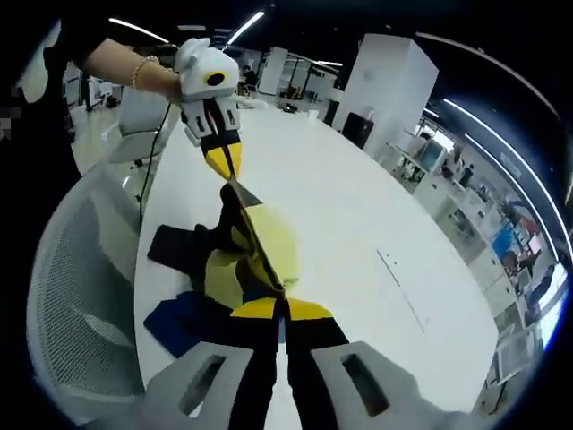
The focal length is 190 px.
The z-distance from the camera to the spot at 399,142 is 209 cm.
The depth of the table at 358,233 is 51 cm.
In the real scene, the table at 358,233 and the spot at 370,91 are separated by 288 cm, point to point.
Comparing the spot at 370,91 with the spot at 363,202, the object at greater depth is the spot at 370,91.
Of the spot at 253,185 and the spot at 373,81, the more remote from the camera is the spot at 373,81.
The distance between the lens and the spot at 309,293 is 34 cm.
